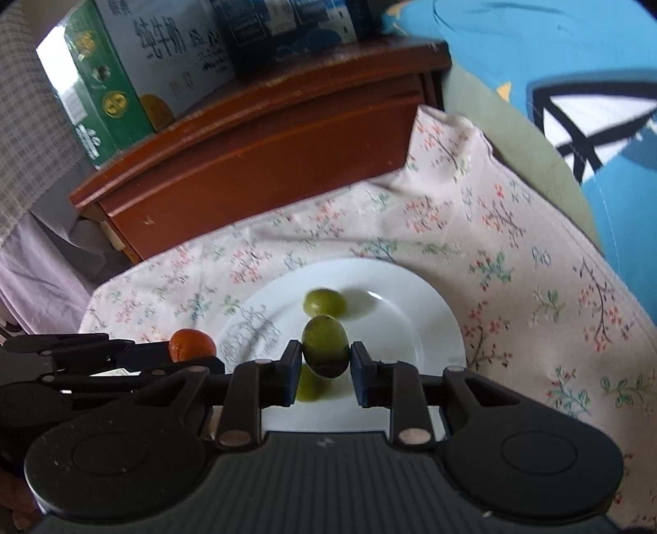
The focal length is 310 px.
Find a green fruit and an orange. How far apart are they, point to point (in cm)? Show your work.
Green fruit: pixel (320, 301), depth ≈ 24.3 cm
Orange: pixel (190, 344), depth ≈ 18.2 cm
Gap across the image ≈ 8.7 cm
Depth gap = 24.3 - 18.2 = 6.1 cm
Straight-line distance = √(gap across the image² + depth gap²) = √(8.7² + 6.1²) = 10.6 cm
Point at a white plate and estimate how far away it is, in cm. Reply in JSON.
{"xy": [400, 318], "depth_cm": 23.6}
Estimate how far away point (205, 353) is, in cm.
18.4
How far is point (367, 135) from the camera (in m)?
0.313
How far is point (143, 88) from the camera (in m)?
0.241
